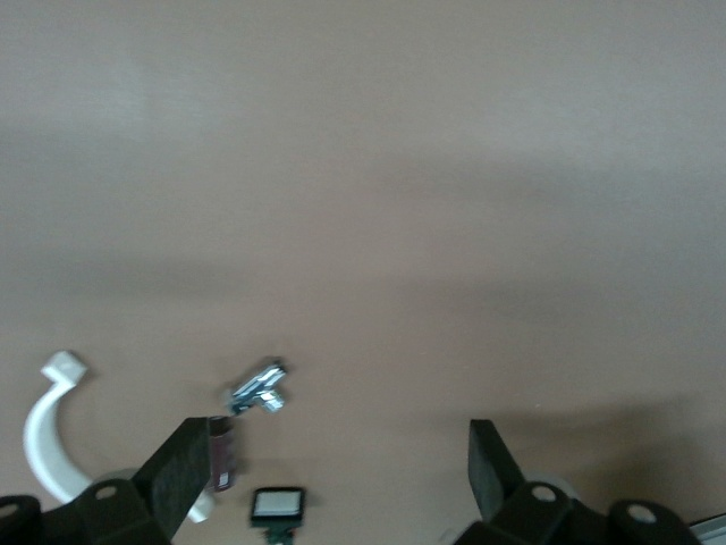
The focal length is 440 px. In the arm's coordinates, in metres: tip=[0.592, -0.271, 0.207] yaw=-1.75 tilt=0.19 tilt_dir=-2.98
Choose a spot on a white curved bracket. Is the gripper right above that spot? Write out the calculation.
White curved bracket: pixel (49, 460)
Where the gripper would land: (337, 283)
Offset right in the image ≈ -0.264 m
Offset up in the image ≈ -0.156 m
Image right, in the arm's axes = (cos(yaw), sin(yaw)) = (cos(-1.75), sin(-1.75)) = (-0.178, -0.984)
Image up, in the arm's axes = (-sin(yaw), cos(yaw)) = (0.984, -0.178)
Move = offset right × image right + offset up × image up = -0.264 × (-0.178, -0.984) + (-0.156) × (0.984, -0.178) = (-0.107, 0.288) m
New position = tip + move = (0.592, -0.271) + (-0.107, 0.288) = (0.485, 0.017) m
Length of the move = √((-0.107)² + 0.288²) = 0.307 m
Lined up (within 0.02 m)? 0.307 ≥ 0.02, so no
